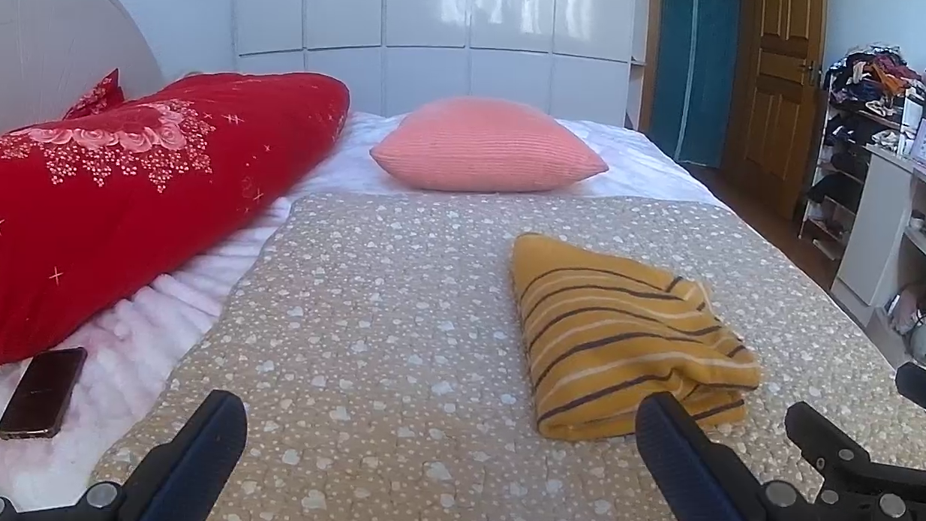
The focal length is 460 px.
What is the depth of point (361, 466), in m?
0.321
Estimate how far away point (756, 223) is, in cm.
222.8
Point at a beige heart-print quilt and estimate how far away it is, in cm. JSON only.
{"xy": [373, 356], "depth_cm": 44.4}
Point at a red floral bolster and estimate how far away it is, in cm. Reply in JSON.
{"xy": [73, 221], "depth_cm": 39.1}
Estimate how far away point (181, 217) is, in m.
0.537
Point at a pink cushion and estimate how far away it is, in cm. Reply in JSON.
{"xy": [485, 146], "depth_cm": 79.5}
